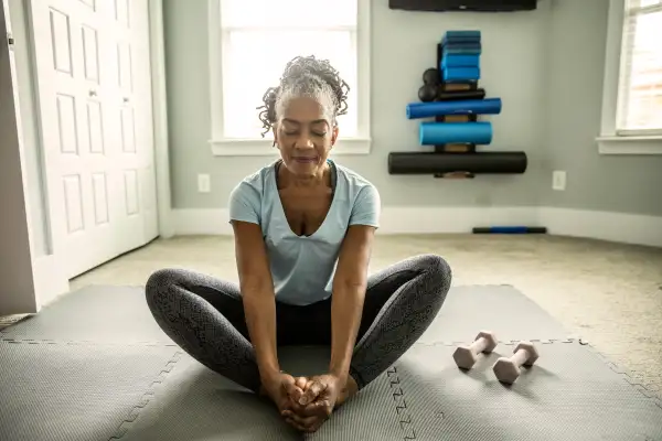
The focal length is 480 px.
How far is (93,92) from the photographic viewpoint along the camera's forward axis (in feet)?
7.60

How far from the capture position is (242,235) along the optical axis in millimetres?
1062

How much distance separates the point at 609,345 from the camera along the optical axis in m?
1.38

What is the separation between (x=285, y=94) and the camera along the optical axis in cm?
105

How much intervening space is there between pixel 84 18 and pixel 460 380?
2.24 meters

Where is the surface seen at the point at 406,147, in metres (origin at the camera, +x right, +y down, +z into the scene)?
(0.51, -0.49, 3.25)

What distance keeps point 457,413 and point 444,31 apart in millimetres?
2725

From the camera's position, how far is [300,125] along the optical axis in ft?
3.33

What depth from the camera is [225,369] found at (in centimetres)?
104

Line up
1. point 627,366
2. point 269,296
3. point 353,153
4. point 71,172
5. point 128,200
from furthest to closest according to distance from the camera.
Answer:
1. point 353,153
2. point 128,200
3. point 71,172
4. point 627,366
5. point 269,296

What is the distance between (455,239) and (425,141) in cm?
65

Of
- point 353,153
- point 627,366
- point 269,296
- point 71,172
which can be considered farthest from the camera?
point 353,153

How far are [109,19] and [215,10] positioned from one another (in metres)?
0.77

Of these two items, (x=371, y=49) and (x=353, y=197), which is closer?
(x=353, y=197)

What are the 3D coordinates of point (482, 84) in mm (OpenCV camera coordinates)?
(998, -897, 3188)

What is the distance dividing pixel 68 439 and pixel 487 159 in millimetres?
2735

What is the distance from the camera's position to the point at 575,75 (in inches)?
120

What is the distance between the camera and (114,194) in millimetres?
2551

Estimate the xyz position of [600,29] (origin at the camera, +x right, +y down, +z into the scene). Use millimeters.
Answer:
(1619, -1149, 2906)

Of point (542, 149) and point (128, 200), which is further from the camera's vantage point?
point (542, 149)

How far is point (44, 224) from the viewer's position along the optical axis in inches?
72.6

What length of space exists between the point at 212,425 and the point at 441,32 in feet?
9.47

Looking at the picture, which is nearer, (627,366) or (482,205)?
(627,366)
